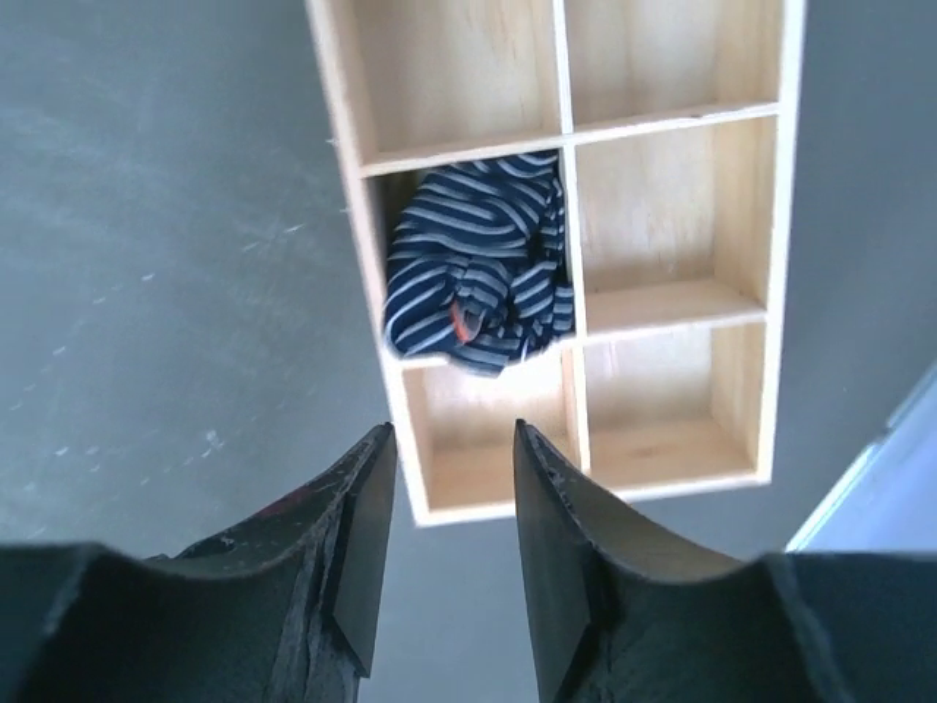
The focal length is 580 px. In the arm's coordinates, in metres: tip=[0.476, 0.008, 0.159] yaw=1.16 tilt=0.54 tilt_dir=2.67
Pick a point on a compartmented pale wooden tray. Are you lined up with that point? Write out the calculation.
Compartmented pale wooden tray: at (665, 98)
Where the gripper would land: (450, 349)
Error right in the picture ≈ 0.090 m
Error up in the picture ≈ 0.092 m
Picture right, in the arm's axes = (cos(yaw), sin(yaw)) = (cos(1.16), sin(1.16)) = (0.399, 0.917)
Picture up, in the arm's axes = (-sin(yaw), cos(yaw)) = (-0.917, 0.399)
Move = error right · picture right + error up · picture up = 0.090 · (0.399, 0.917) + 0.092 · (-0.917, 0.399) = (-0.048, 0.119) m
Target = tip + move = (0.476, 0.008) + (-0.048, 0.119) = (0.428, 0.127) m
Distance to move = √((-0.048)² + 0.119²) = 0.128 m
Lined up (within 0.02 m)? 0.128 ≥ 0.02, so no
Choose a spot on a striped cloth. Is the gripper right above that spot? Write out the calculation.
Striped cloth: at (476, 259)
Where the gripper would land: (450, 349)
Error right in the picture ≈ 0.009 m
Error up in the picture ≈ 0.032 m
Picture right, in the arm's axes = (cos(yaw), sin(yaw)) = (cos(1.16), sin(1.16)) = (0.399, 0.917)
Picture up, in the arm's axes = (-sin(yaw), cos(yaw)) = (-0.917, 0.399)
Move = error right · picture right + error up · picture up = 0.009 · (0.399, 0.917) + 0.032 · (-0.917, 0.399) = (-0.026, 0.021) m
Target = tip + move = (0.476, 0.008) + (-0.026, 0.021) = (0.450, 0.029) m
Distance to move = √((-0.026)² + 0.021²) = 0.033 m
Lined up (within 0.02 m)? 0.033 ≥ 0.02, so no
